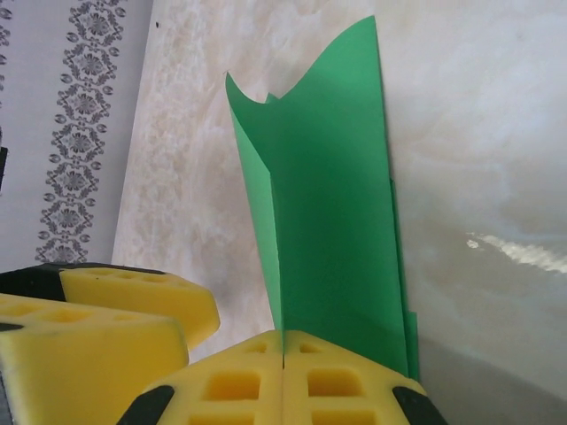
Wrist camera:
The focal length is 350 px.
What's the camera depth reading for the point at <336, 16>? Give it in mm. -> 141 mm
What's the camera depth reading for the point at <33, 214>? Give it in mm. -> 509 mm
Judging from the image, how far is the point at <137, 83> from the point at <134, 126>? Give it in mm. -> 75 mm
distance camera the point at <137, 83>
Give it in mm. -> 537 mm
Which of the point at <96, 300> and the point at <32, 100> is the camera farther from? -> the point at <32, 100>
